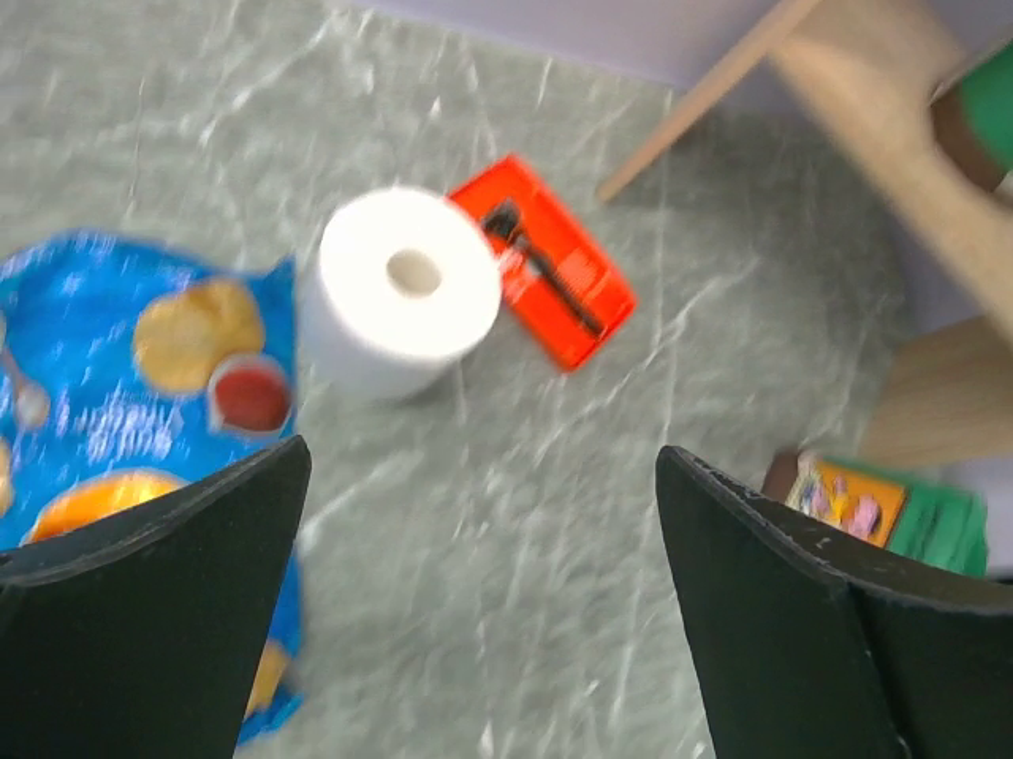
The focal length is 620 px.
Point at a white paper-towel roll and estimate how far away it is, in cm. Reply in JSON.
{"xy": [402, 293], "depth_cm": 36.3}
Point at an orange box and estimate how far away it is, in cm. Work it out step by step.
Pixel: (543, 249)
Edges: (471, 180), (607, 339)
Apparent size = √((607 − 471)² + (339 − 180)²) = 209 px
Actual size ≈ 17.4 cm
Distance from the camera = focal length × actual size ÷ apparent size = 620 × 17.4 ÷ 209 = 51.6 cm
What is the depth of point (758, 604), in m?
0.089
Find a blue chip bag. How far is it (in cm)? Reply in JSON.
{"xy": [149, 359], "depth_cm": 35.1}
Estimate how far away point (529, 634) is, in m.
0.443
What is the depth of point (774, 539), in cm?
8.7
